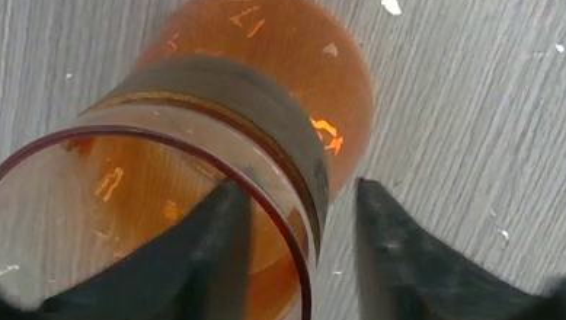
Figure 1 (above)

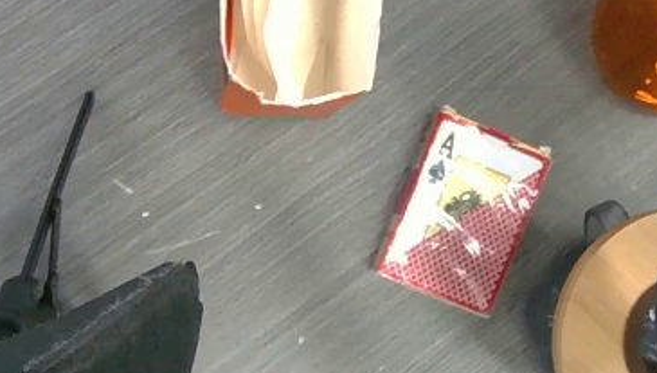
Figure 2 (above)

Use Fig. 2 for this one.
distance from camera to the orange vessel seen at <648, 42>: 37.8 centimeters
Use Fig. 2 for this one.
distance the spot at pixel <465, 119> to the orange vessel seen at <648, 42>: 10.2 centimeters
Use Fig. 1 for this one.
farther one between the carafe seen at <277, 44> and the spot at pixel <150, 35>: The spot at pixel <150, 35>
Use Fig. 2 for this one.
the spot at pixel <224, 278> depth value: 41.3 centimeters
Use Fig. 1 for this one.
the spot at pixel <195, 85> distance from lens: 14.2 centimeters
